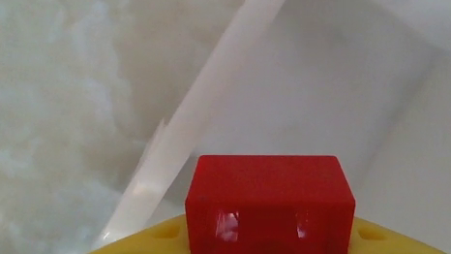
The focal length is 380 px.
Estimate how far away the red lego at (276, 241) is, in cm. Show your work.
Physical size ≈ 2.8 cm
Edges: (190, 241), (348, 241)
Apparent size = 348 - 190 = 158 px
Depth = focal length · physical size / apparent size = 380 · 2.8 / 158 = 6.7 cm
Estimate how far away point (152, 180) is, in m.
0.12
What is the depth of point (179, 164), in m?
0.12
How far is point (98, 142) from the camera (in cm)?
18.8
